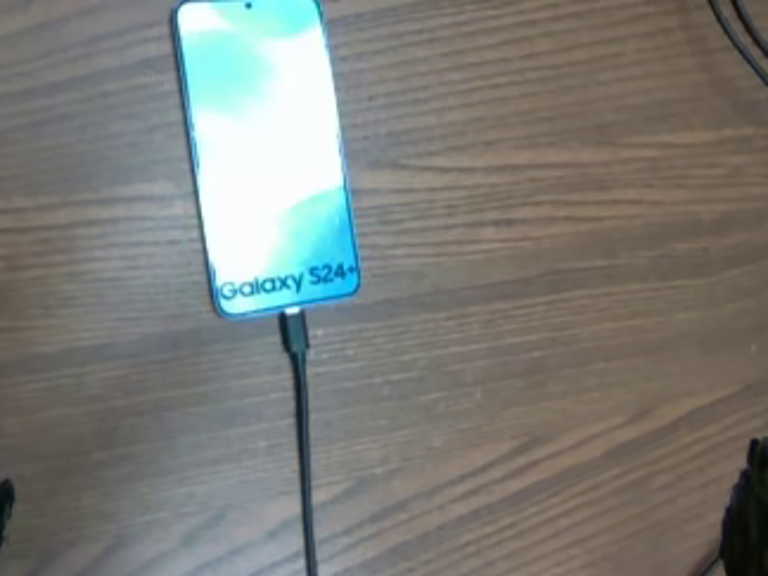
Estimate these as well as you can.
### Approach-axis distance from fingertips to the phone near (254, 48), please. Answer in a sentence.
In the pointing direction, the distance still to close between the jaws and the phone near (254, 48) is 31.2 centimeters.

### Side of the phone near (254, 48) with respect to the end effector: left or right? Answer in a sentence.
Horizontally, the phone near (254, 48) is offset from the gripper to the left.

